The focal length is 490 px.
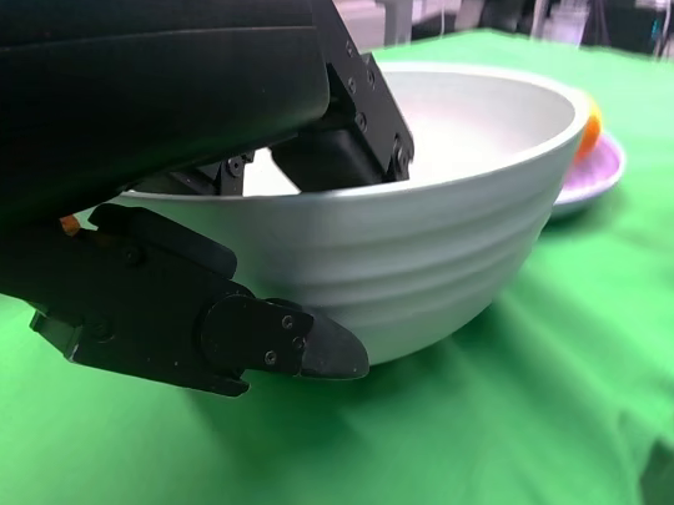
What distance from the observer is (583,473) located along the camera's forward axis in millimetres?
174

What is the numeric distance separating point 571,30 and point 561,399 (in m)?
2.809

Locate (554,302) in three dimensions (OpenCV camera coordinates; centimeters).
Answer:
(11.4, 2.6, 25.4)

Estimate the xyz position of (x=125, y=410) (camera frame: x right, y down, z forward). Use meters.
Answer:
(-0.086, 0.065, 0.199)

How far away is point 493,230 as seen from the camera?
15.5 cm

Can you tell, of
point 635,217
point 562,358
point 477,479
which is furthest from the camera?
point 635,217

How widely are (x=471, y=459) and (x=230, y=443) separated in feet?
0.297

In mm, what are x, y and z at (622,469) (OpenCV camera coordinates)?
(104, 79, 175)

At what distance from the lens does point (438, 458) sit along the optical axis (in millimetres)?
180

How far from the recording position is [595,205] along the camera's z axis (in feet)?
1.105

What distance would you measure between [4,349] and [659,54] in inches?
138.09

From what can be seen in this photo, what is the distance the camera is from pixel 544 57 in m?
0.667

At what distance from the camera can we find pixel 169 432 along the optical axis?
19.0 centimetres

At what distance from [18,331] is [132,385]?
0.075 metres

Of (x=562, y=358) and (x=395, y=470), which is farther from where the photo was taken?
(x=562, y=358)

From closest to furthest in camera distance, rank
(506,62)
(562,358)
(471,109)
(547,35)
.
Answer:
(562,358) → (471,109) → (506,62) → (547,35)

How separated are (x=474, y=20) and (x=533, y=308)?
187.5cm

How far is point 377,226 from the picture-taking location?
137mm

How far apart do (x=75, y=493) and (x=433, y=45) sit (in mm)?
718

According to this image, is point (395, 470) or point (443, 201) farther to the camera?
point (395, 470)

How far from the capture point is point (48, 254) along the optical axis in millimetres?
84

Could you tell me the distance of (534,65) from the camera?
63.6 cm

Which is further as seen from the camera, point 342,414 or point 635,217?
point 635,217
